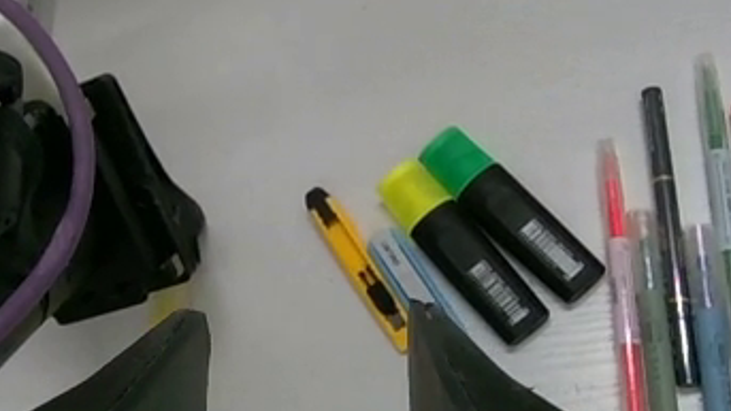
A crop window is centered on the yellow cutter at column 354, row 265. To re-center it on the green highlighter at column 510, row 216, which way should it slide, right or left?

right

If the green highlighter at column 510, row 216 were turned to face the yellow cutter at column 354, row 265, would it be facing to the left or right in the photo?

left

